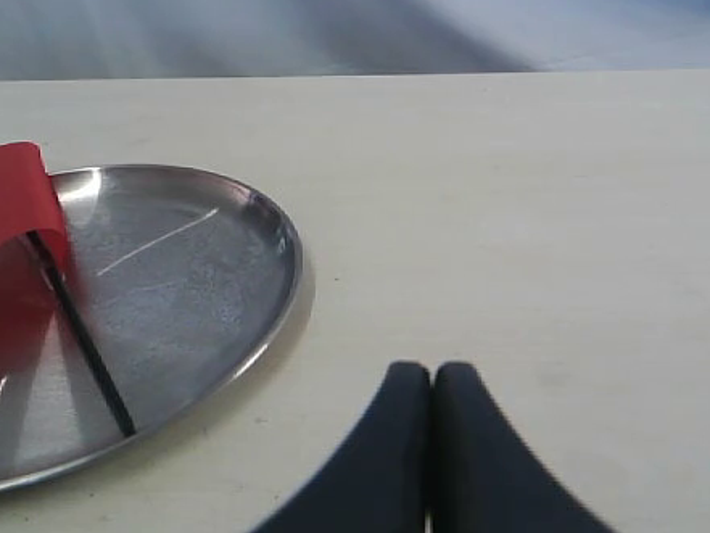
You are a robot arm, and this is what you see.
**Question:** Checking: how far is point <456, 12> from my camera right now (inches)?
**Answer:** 40.0 inches

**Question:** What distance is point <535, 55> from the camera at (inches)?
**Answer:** 40.6 inches

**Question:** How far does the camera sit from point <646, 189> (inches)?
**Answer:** 19.6 inches

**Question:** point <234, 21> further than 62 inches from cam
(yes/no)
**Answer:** No

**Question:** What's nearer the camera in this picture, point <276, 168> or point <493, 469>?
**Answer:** Point <493, 469>

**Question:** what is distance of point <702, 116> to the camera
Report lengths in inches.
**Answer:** 22.6 inches

